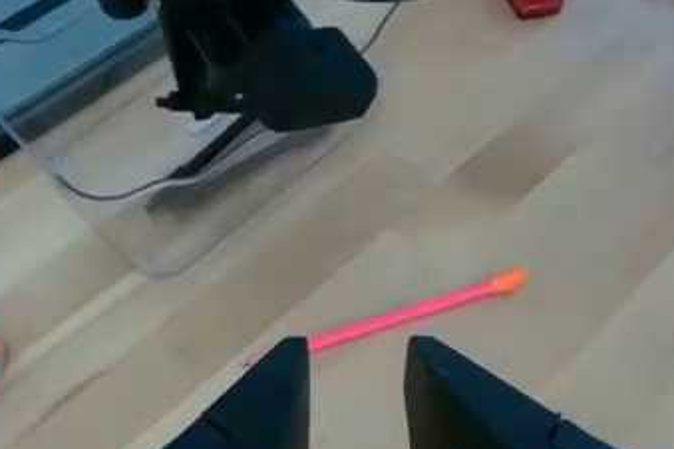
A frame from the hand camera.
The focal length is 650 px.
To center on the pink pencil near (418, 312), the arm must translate right.
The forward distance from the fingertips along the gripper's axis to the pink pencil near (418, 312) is 27.5 cm.
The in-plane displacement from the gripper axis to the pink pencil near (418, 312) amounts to 6.6 cm to the right and 11.0 cm down.
